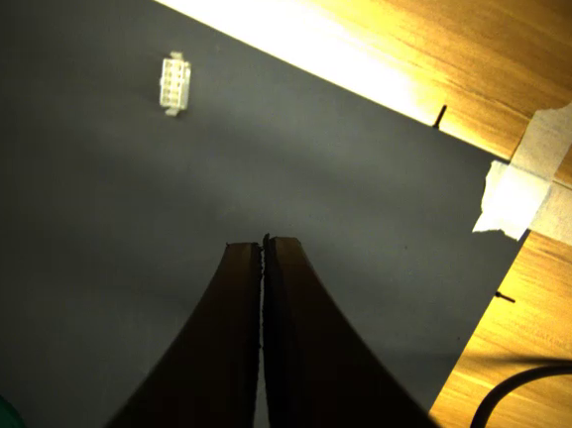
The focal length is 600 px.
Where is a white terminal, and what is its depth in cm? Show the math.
Pixel: (176, 70)
Edge pixels: (171, 116), (177, 52)
Size in the image = √((177 − 171)² + (116 − 52)²) = 64 px
True size ≈ 2.9 cm
Distance from the camera = focal length × true size / size in the image = 600 × 2.9 / 64 = 27.2 cm
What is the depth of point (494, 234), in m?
0.293
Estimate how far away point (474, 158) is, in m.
0.286
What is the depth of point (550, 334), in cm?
30.4
